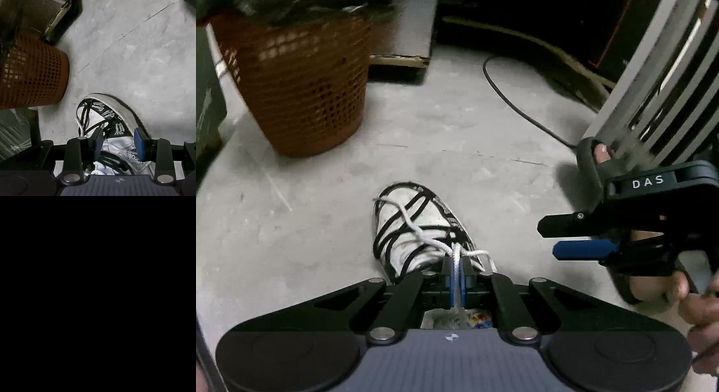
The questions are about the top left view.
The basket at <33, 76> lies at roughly 0.381 m from the camera.
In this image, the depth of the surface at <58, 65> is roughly 0.434 m.
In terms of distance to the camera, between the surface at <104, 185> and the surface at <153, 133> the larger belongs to the surface at <153, 133>.
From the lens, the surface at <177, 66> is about 0.220 m away.
